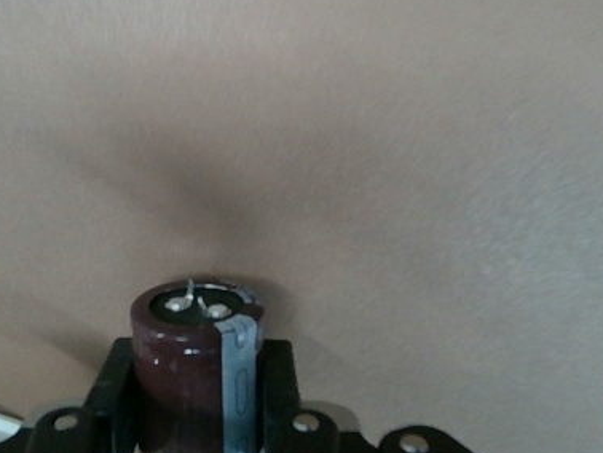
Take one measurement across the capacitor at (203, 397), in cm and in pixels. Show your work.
Real span ≈ 2.5 cm
Opposite edges: (142, 397), (254, 397)
Span in the image = 254 - 142 = 112 px
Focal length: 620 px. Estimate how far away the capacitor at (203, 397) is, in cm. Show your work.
Distance from the camera = focal length * real span / span in the image = 620 * 2.5 / 112 = 13.8 cm
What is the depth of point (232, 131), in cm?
15.4
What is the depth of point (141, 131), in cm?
15.5
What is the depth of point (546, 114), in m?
0.152
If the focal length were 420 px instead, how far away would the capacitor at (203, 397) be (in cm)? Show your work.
Distance from the camera = focal length * real span / span in the image = 420 * 2.5 / 112 = 9.4 cm
